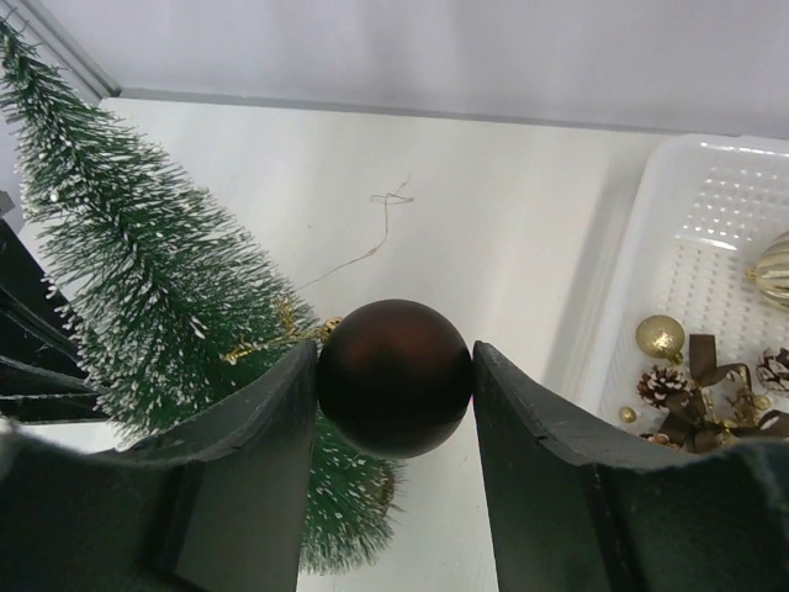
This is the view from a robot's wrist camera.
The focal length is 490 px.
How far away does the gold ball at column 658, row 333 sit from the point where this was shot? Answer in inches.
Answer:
16.0 inches
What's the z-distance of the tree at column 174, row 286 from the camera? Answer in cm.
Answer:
16.8 centimetres
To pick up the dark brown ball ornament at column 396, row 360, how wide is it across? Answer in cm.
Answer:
4.6 centimetres
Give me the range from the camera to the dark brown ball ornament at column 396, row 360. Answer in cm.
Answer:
13.4 centimetres
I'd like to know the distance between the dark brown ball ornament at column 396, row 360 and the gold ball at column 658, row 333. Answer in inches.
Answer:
13.8 inches
